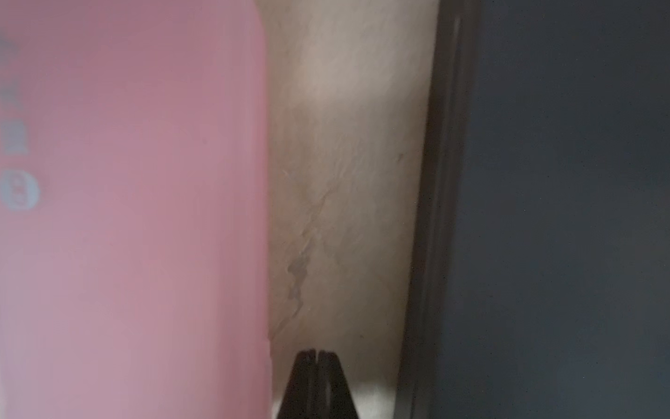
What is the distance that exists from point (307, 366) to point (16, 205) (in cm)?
9.7

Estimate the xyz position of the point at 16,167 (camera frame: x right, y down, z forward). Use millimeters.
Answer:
(-93, -11, 86)

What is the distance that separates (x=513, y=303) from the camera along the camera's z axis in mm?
82

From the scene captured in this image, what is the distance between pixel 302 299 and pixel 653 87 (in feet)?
0.34

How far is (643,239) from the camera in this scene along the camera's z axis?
8.1 cm

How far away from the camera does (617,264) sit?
82 mm

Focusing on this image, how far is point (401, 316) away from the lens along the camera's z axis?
0.11m

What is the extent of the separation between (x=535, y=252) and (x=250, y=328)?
0.08 metres

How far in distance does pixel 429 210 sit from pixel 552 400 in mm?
55

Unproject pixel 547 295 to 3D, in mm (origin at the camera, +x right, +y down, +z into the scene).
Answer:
(52, 20, 82)

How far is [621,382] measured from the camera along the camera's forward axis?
87mm

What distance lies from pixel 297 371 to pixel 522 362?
5.8 cm

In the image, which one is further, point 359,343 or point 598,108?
point 359,343

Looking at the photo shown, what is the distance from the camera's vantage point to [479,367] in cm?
8.4

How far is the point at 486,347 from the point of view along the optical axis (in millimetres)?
84

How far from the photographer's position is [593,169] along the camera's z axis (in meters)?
0.08

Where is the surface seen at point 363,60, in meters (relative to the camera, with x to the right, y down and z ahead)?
(0.008, -0.042, 0.092)

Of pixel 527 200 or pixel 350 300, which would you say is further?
pixel 350 300

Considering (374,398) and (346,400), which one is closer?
(346,400)

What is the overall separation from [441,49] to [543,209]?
46 millimetres

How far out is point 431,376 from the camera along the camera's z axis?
8.5 cm
